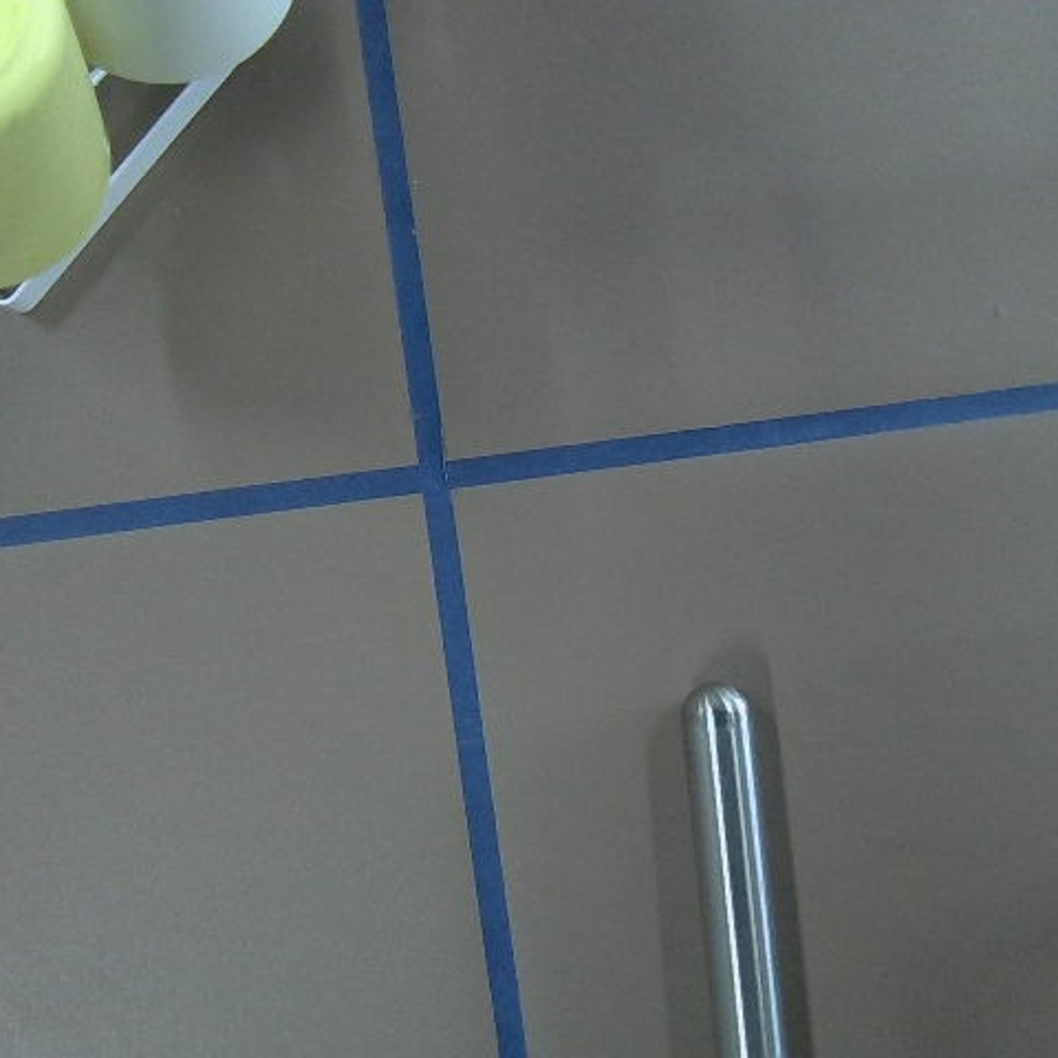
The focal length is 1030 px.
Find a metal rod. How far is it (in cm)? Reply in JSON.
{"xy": [737, 891], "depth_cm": 35.3}
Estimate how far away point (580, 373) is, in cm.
35.5
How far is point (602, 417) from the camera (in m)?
0.356
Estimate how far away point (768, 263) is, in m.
0.358
